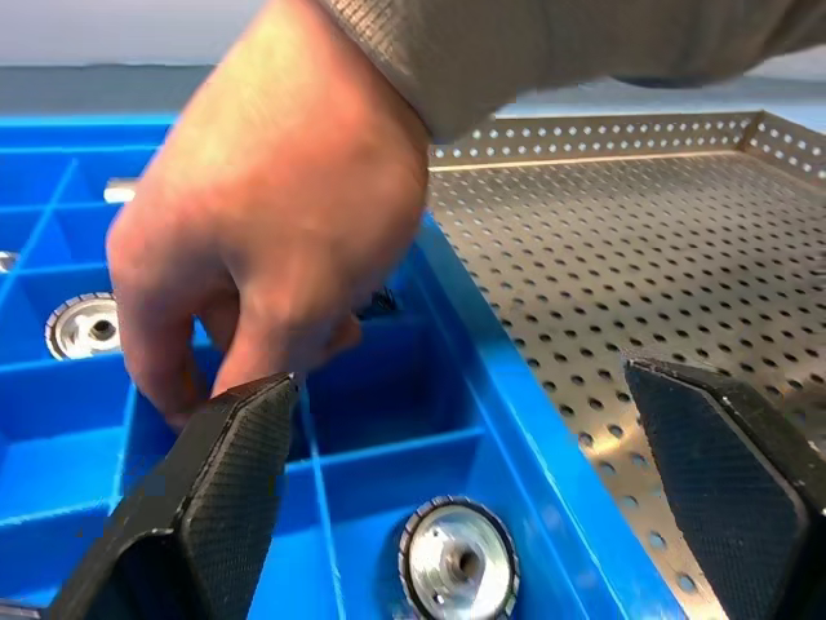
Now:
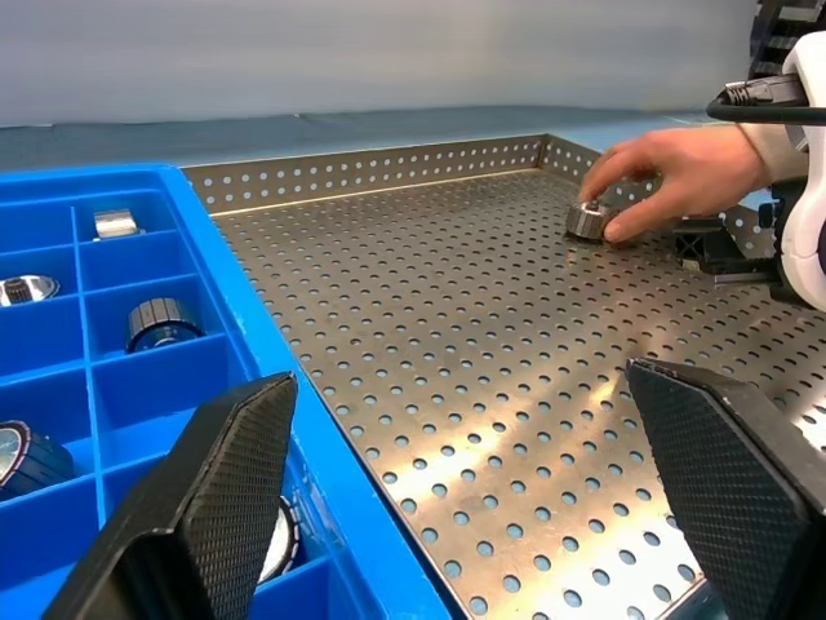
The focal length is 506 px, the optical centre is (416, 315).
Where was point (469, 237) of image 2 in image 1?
[664, 228]
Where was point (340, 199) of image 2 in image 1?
[517, 168]
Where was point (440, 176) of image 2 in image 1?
[628, 151]
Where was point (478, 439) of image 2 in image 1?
hidden
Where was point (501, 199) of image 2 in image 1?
[699, 186]
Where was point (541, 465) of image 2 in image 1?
hidden
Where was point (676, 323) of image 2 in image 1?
out of view
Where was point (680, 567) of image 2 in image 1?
out of view
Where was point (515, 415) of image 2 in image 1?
hidden
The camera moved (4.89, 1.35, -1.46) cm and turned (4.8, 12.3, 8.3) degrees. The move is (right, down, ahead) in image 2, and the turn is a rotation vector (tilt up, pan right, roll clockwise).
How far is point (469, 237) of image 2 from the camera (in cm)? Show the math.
Match in image 1: (664, 228)
Lens distortion: small
Without the rotation = (664, 228) rotated by (-4.8, -12.3, -8.3) degrees = (528, 251)
Disparity in x = 528 − 469 = 59 px
Pixels from centre = 528 − 416 = 112 px
Depth = (focal length × move right − pixels from centre × move ahead) / disparity = (506 × 4.89 − 112 × (-1.46)) / 59 = (2474.34 − (-163.52)) / 59 = 2637.86 / 59 = 44.7 cm
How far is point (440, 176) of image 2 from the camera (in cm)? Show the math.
Match in image 1: (628, 151)
Lens distortion: small
Without the rotation = (628, 151) rotated by (-4.8, -12.3, -8.3) degrees = (486, 186)
Disparity in x = 486 − 440 = 46 px
Pixels from centre = 486 − 416 = 70 px
Depth = (focal length × move right − pixels from centre × move ahead) / disparity = (506 × 4.89 − 70 × (-1.46)) / 46 = (2474.34 − (-102.2)) / 46 = 2576.54 / 46 = 56.0 cm
